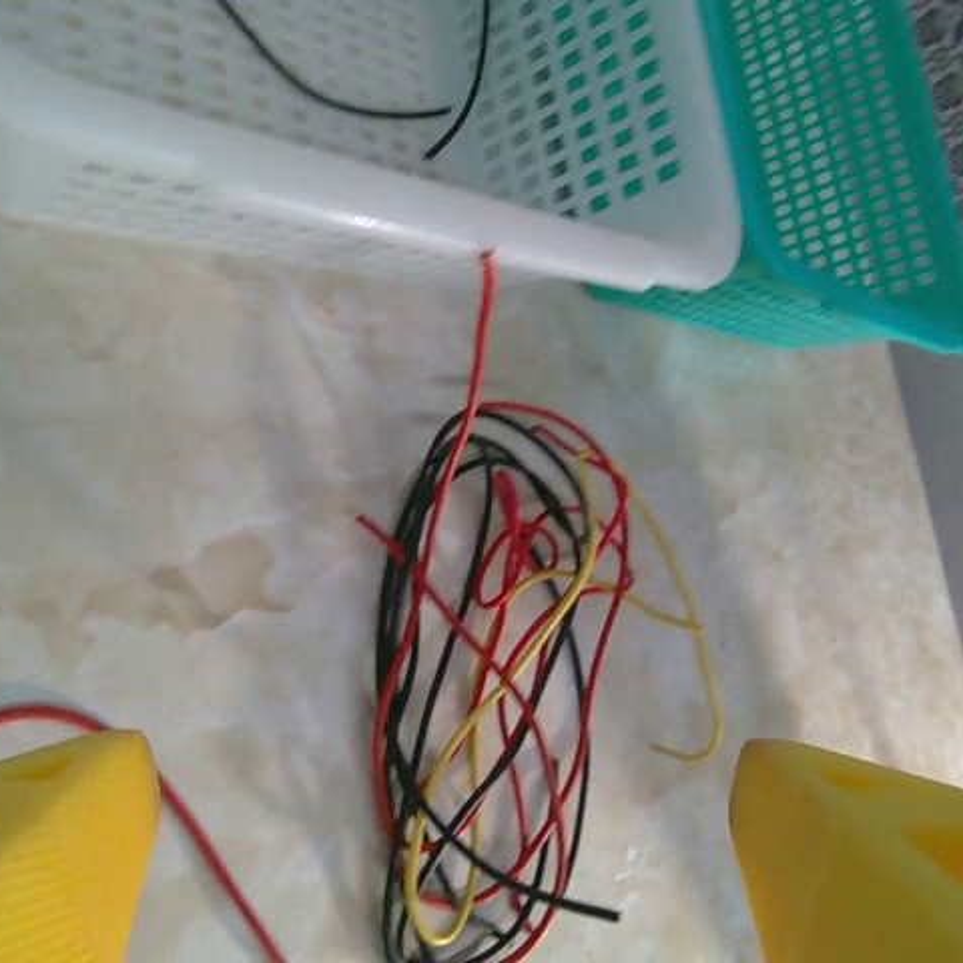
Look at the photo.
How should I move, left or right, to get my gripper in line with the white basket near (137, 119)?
left
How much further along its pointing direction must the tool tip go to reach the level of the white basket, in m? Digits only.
0.084
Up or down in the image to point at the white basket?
up
